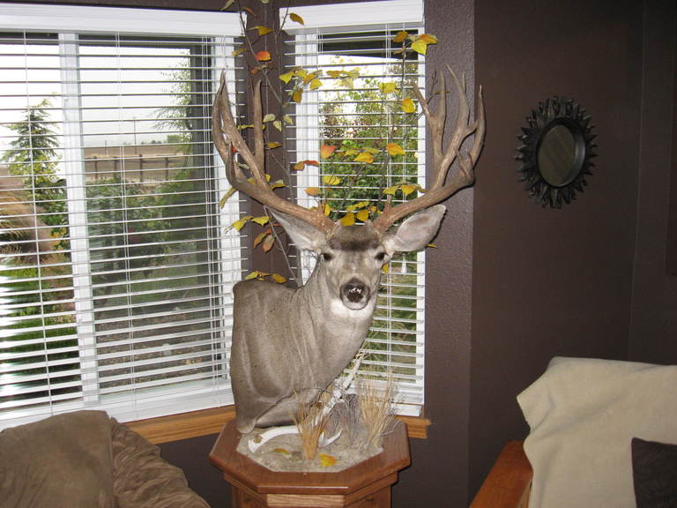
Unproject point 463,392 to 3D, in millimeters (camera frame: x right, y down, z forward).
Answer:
(583, 645, 2604)

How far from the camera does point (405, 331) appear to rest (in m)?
2.68

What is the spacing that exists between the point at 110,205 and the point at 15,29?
0.82 m

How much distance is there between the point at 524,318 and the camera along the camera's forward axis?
2.73 meters

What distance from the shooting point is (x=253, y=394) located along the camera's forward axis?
7.21 feet

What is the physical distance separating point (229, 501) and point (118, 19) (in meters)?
2.36

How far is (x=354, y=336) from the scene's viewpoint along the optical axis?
2.04 m

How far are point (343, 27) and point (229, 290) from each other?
140 cm

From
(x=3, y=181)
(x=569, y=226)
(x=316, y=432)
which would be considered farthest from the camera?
(x=569, y=226)

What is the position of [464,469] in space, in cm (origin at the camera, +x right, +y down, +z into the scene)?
(60, 102, 265)

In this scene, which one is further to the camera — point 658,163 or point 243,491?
point 658,163

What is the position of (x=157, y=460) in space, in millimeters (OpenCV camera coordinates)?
(-714, 815, 2195)

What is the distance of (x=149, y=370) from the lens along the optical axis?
2715 millimetres

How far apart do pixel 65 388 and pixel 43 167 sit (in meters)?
1.04

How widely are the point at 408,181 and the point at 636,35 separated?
160cm

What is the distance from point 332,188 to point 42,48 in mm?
1420

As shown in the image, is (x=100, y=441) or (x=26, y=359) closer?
(x=100, y=441)

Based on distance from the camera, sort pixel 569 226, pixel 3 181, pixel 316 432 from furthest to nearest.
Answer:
pixel 569 226
pixel 3 181
pixel 316 432

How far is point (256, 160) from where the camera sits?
2.10 meters

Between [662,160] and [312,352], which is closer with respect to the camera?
[312,352]

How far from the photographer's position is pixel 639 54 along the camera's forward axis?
3131 millimetres

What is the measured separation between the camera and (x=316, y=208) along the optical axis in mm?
2152

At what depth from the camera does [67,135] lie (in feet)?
8.04
